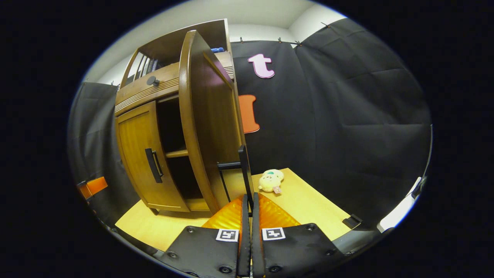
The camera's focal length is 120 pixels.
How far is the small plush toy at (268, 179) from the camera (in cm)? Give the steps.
Physical size ≈ 14.2 cm
Opposite edges: (259, 178), (281, 182)
Size in pixels = √((281 − 259)² + (182 − 178)²) = 22 px
Depth = focal length × physical size ÷ size in pixels = 120 × 14.2 ÷ 22 = 77.5 cm
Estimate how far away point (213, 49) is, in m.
0.37
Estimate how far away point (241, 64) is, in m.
0.91
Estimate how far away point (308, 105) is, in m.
0.94
